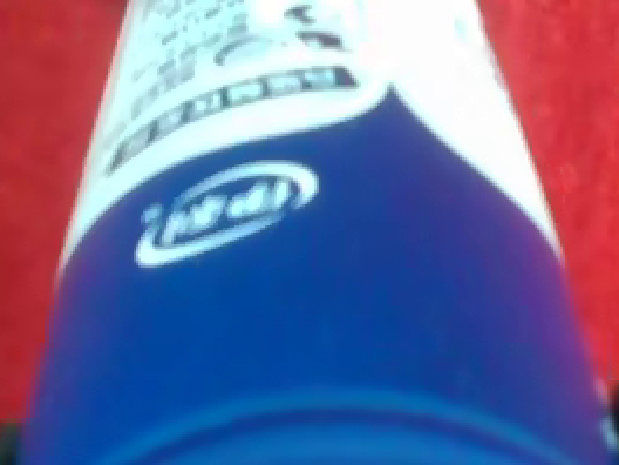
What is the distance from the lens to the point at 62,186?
27.1 centimetres

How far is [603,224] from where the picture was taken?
270 mm

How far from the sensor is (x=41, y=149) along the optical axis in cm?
26.8

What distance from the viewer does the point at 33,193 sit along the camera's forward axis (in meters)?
0.272

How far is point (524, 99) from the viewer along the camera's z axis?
261 mm

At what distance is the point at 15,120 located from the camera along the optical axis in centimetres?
26.6

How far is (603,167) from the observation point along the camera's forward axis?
266 mm

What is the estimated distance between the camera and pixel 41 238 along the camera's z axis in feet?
0.904

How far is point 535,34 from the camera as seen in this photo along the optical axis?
0.838 ft
